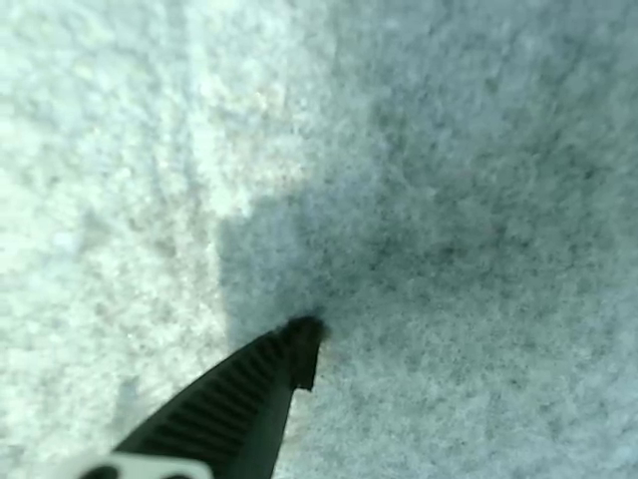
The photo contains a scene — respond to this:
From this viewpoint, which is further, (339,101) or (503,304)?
(503,304)

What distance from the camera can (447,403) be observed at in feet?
0.442

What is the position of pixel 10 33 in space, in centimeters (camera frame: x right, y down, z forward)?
(-5.6, -3.6, 7.7)

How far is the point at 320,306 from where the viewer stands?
11.4 centimetres

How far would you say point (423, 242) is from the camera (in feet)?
0.359

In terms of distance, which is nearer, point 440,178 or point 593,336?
point 440,178

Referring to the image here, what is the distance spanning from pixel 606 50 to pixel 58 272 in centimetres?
12.7

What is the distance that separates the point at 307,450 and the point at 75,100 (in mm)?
110

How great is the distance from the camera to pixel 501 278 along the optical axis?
0.385ft

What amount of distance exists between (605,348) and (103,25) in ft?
0.495

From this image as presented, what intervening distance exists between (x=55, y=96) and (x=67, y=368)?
65mm

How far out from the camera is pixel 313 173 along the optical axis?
98 mm

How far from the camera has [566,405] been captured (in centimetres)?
14.3

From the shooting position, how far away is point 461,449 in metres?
0.145

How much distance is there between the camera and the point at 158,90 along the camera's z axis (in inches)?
3.41

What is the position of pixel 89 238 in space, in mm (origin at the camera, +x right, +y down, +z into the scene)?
(-53, 0, 97)

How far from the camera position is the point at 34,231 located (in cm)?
9.5

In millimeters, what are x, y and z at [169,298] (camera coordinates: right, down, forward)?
(-39, 14, 107)

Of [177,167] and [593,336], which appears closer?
[177,167]

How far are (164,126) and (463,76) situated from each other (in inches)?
2.41

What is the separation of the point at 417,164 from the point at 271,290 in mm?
46
